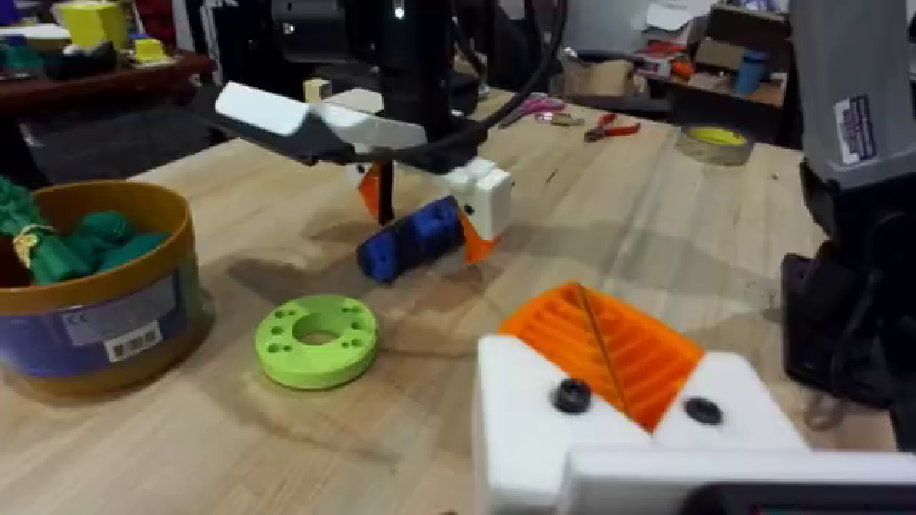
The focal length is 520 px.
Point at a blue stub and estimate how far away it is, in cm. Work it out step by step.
Position in the image: (415, 235)
Edge pixels: (400, 220), (424, 263)
Apparent span = √((424 - 400)² + (263 - 220)²) = 49 px
Actual span ≈ 4.9 cm
Distance from the camera = focal length · actual span / apparent span = 520 · 4.9 / 49 = 52.0 cm
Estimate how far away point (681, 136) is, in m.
0.804
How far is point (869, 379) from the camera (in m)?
0.390
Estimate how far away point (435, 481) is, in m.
0.311
